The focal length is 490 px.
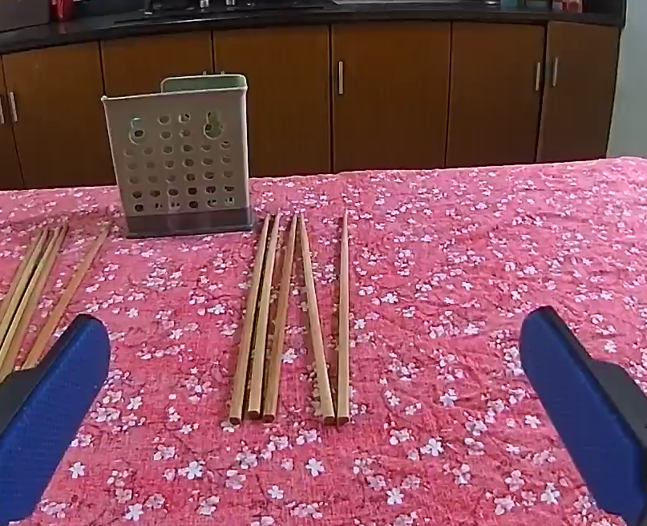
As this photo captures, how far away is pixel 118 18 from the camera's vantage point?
5.029 feet

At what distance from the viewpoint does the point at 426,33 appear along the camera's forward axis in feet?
4.89

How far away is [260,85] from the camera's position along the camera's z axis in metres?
1.52

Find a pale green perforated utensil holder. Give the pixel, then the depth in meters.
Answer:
(183, 154), 0.434 meters

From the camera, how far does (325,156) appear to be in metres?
1.69

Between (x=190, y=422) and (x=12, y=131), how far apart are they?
1.66 meters

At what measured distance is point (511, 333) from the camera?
0.34m

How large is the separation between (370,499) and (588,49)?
189.8 cm

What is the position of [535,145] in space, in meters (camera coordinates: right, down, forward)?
(0.828, -0.429, 1.757)

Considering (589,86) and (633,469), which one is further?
(589,86)

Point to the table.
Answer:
[558,294]

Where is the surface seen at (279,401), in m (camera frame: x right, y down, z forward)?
(-0.027, 0.086, 0.298)

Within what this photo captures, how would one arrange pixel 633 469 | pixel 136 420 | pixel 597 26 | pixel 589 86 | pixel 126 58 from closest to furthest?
pixel 633 469, pixel 136 420, pixel 126 58, pixel 597 26, pixel 589 86

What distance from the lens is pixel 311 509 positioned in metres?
0.23

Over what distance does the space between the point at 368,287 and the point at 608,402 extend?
32.5cm

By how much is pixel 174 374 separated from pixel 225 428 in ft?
0.19

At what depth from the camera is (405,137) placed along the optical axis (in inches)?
66.16

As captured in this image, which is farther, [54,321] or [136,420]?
[54,321]

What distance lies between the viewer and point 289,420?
0.933 ft
